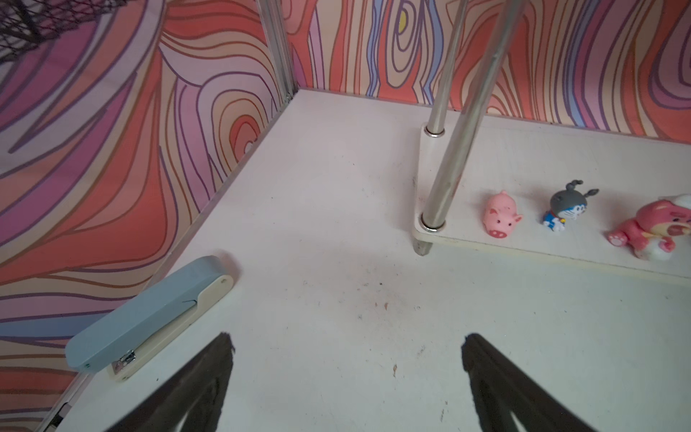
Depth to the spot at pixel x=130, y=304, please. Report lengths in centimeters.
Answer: 25.7 centimeters, roughly.
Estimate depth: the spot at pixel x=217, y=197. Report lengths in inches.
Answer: Roughly 17.2 inches from the viewpoint.
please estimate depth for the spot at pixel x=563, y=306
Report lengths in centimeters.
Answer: Depth: 29.1 centimeters.
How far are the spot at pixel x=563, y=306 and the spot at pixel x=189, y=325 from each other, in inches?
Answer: I'd say 17.9 inches.
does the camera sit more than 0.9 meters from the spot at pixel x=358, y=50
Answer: no
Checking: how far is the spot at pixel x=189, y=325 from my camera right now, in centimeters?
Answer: It's about 30.0 centimeters away.
